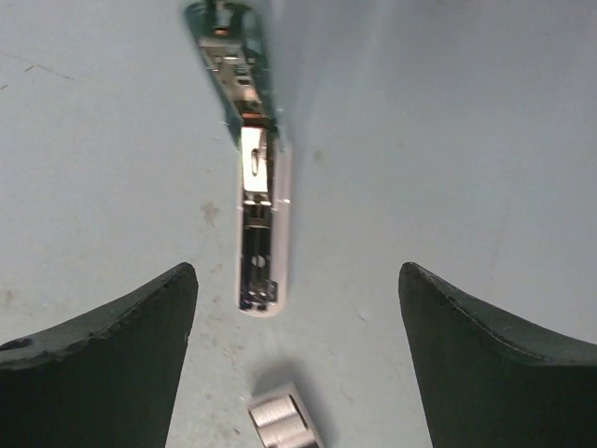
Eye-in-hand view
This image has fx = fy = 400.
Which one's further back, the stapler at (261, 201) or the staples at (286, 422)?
the staples
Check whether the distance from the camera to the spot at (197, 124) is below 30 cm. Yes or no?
yes
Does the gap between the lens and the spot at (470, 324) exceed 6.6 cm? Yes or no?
yes
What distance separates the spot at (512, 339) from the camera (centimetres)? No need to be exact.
8 cm
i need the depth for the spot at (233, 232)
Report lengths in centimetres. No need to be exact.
24 cm
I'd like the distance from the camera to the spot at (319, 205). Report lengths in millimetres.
231 mm
